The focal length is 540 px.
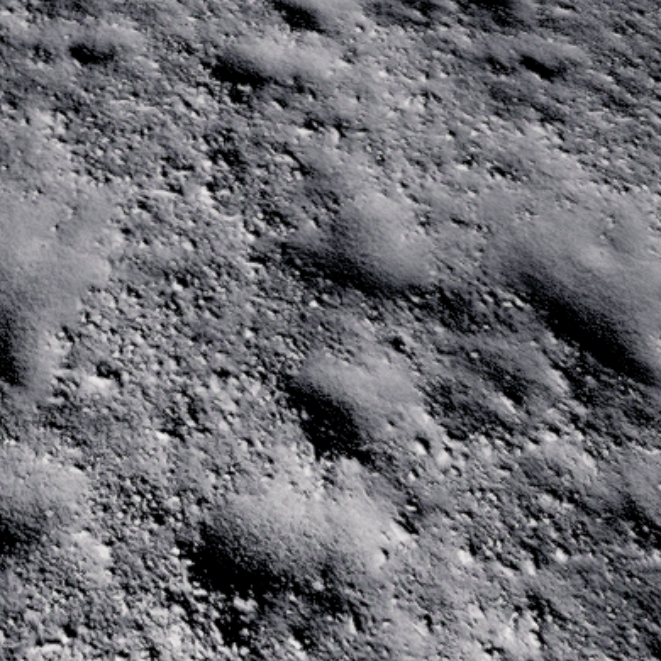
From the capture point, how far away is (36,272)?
3686 mm

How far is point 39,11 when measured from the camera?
5.03m

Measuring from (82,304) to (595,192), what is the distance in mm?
4081

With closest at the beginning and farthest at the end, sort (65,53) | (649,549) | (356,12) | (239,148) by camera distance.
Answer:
1. (649,549)
2. (239,148)
3. (65,53)
4. (356,12)

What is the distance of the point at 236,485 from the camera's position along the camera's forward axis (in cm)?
314

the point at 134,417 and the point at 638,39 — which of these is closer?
the point at 134,417

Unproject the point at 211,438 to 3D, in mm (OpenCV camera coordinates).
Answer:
(-753, 673, 3264)

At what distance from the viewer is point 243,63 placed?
16.4 feet

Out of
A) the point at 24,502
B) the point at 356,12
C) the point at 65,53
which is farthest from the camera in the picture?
the point at 356,12

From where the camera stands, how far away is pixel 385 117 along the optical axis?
191 inches

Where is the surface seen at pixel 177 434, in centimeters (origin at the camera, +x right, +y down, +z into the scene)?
(-97, 65, 325)

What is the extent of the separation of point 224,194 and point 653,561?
3.71 m

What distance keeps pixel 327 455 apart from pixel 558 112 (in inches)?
149

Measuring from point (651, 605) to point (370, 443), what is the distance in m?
1.74

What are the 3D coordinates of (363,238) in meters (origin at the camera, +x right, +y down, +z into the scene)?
(0.22, -0.68, 4.19)

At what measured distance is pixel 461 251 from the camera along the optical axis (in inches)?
167

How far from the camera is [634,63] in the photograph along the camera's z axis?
5.64m

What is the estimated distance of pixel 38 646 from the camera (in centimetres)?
263

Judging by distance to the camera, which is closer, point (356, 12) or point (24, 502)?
point (24, 502)

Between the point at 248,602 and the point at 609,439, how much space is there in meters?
2.44

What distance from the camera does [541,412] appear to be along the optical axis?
11.9 feet

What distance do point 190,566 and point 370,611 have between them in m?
1.02

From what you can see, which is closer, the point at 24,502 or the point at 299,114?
the point at 24,502
